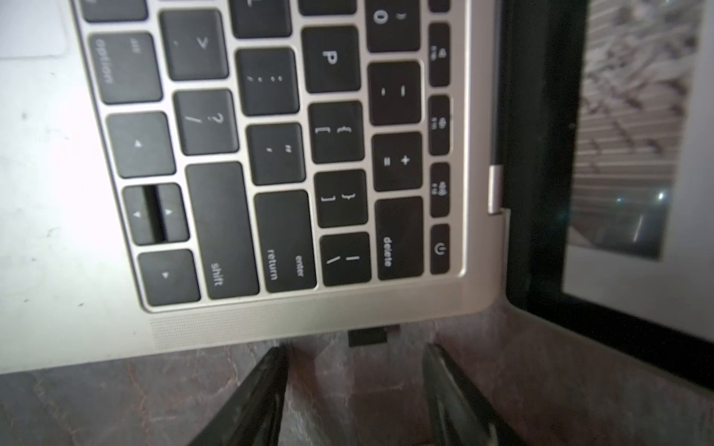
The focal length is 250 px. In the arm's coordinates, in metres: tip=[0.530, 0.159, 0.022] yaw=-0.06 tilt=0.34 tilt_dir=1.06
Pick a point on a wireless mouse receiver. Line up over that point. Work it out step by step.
Wireless mouse receiver: at (367, 336)
Spot straight below the gripper: (352, 351)
Error right in the picture ≈ 0.004 m
Error up in the picture ≈ 0.010 m
Picture right, in the arm's axes = (cos(yaw), sin(yaw)) = (cos(-0.06), sin(-0.06)) = (0.998, -0.060)
Picture up, in the arm's axes = (-sin(yaw), cos(yaw)) = (0.060, 0.998)
Move = error right * picture right + error up * picture up = 0.004 * (0.998, -0.060) + 0.010 * (0.060, 0.998) = (0.005, 0.010) m
Goal = tip + move = (0.530, 0.159) + (0.005, 0.010) = (0.535, 0.169) m
Length of the move = sqrt(0.005^2 + 0.010^2) = 0.011 m
Lined up already (within 0.02 m)? 0.011 < 0.02, so yes
